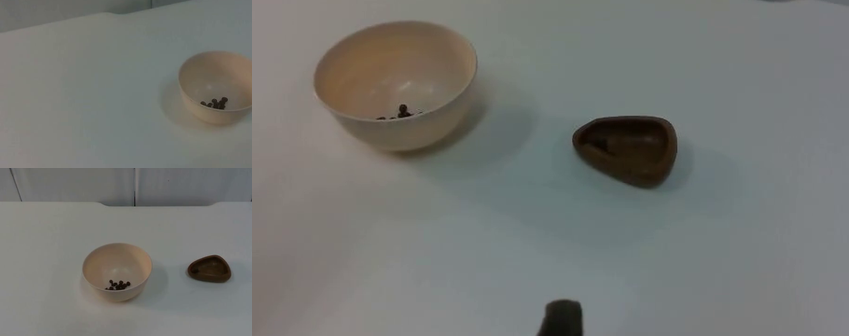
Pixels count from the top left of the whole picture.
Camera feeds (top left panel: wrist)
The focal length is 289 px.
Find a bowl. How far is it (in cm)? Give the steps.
Pixel: (236, 73)
Edges: (189, 110), (248, 59)
Span in pixels = sqrt((248 - 189)**2 + (110 - 59)**2) = 78 px
Actual span ~ 13.9 cm
Distance = focal length * actual span / span in pixels = 289 * 13.9 / 78 = 51.5 cm
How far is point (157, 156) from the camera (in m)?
0.46
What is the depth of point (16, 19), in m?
0.67
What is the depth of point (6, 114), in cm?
51.5
